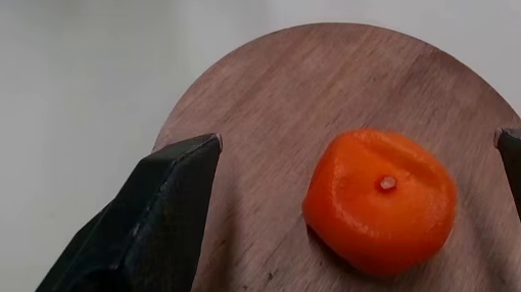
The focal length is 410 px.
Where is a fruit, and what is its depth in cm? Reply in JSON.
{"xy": [380, 200], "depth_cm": 10.2}
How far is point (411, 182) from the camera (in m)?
0.105
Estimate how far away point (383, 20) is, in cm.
18.5
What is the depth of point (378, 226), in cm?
10.0
